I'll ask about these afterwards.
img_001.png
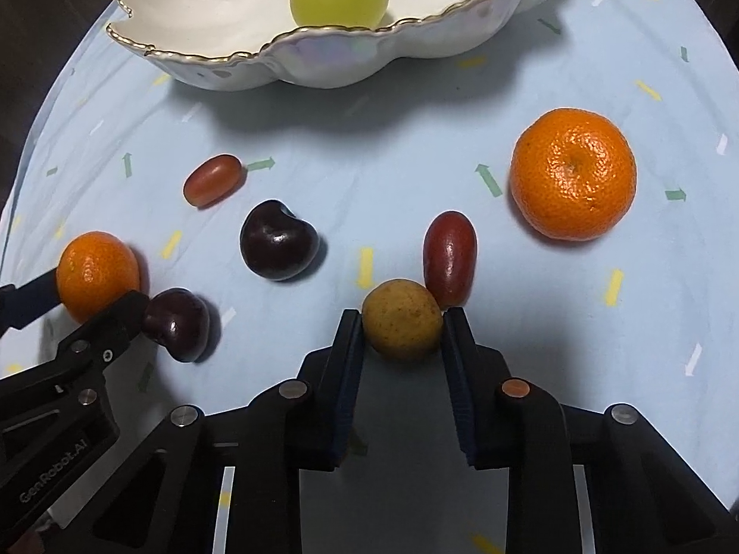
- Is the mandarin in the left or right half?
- Left.
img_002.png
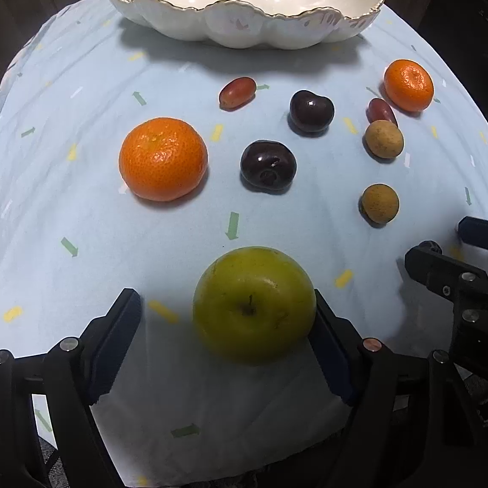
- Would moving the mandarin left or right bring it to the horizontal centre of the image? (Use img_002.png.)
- Right.
